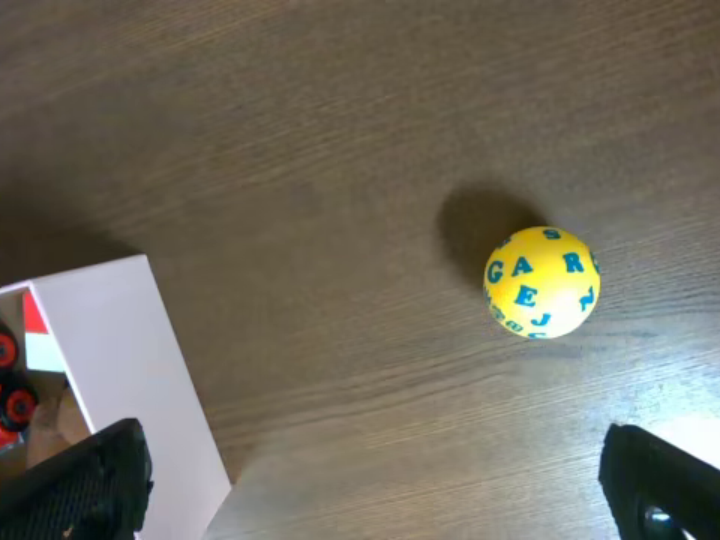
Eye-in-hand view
Input: the ball how wide
1. 6.2 centimetres
2. 4.0 centimetres
Output: 1
